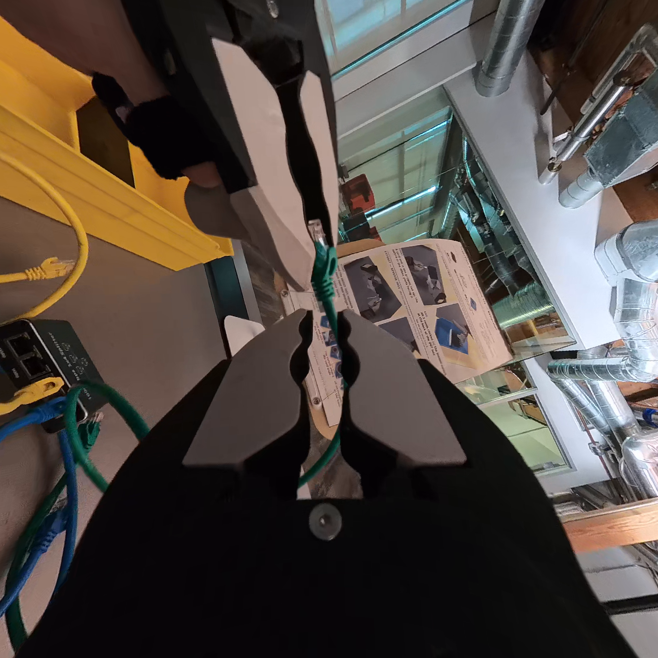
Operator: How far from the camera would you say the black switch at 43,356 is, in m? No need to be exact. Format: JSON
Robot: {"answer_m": 0.20}
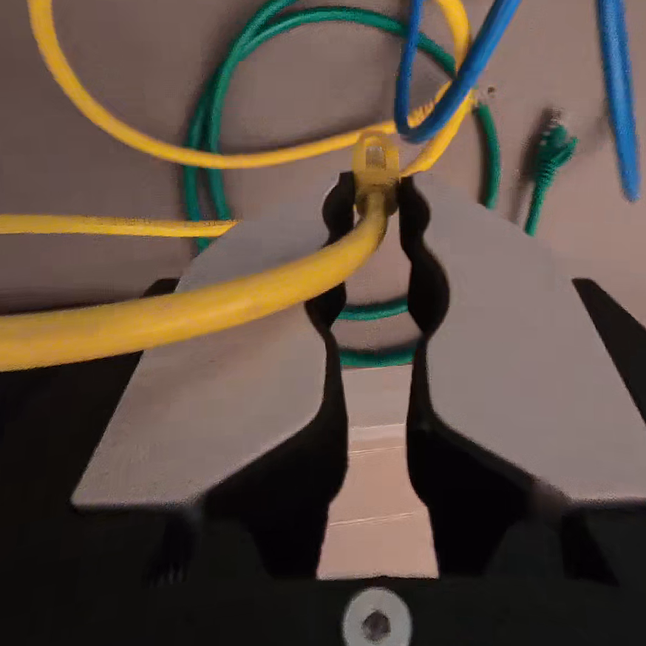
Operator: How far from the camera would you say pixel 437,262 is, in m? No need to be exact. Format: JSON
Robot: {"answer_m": 0.10}
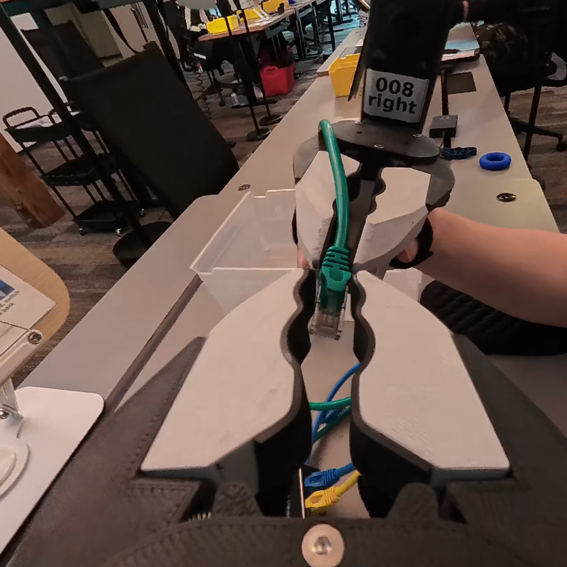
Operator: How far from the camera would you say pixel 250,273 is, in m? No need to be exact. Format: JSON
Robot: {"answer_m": 0.47}
